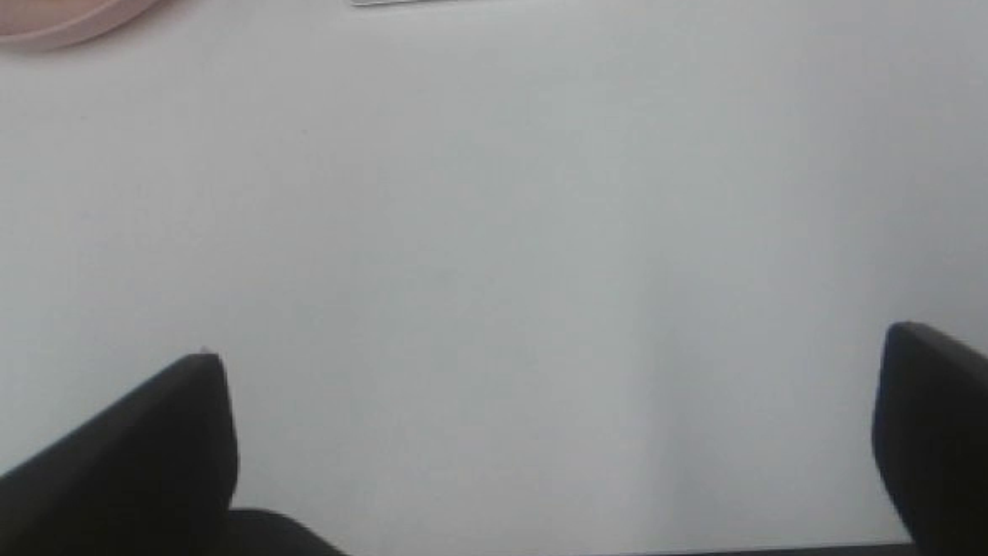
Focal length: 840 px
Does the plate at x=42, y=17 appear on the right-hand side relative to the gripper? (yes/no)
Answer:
no
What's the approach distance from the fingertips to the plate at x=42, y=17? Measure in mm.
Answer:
330
